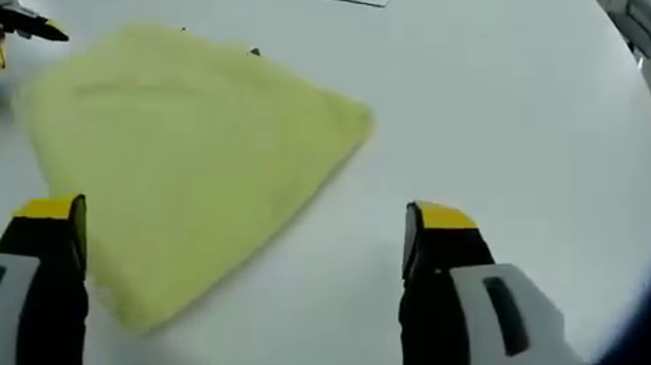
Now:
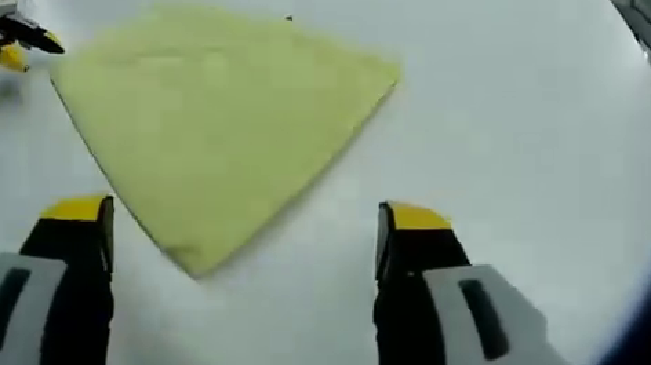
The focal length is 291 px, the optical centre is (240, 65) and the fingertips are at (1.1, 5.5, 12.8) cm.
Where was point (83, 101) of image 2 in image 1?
[47, 133]
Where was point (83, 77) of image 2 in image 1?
[48, 106]
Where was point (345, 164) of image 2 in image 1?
[306, 219]
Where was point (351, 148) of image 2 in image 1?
[314, 202]
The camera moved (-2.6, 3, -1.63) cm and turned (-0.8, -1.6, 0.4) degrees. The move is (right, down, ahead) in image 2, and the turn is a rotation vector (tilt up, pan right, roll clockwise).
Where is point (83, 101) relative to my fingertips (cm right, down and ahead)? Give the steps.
Same point in image 1: (47, 133)
Lens distortion: too large to triangulate
Depth ≈ 26.2 cm
Right of the camera ≈ -15.9 cm
Down from the camera ≈ 3.6 cm
Offset = (right, down, depth) - fingertips = (-15.9, 3.6, 26.2) - (1.1, 5.5, 12.8) = (-17.0, -1.9, 13.4) cm
Is that point where the fingertips would close? no
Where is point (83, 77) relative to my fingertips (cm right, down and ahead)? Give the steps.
Same point in image 1: (48, 106)
Lens distortion: too large to triangulate
Depth ≈ 30.1 cm
Right of the camera ≈ -18.1 cm
Down from the camera ≈ 1.4 cm
Offset = (right, down, depth) - fingertips = (-18.1, 1.4, 30.1) - (1.1, 5.5, 12.8) = (-19.2, -4.1, 17.3) cm
Is that point where the fingertips would close? no
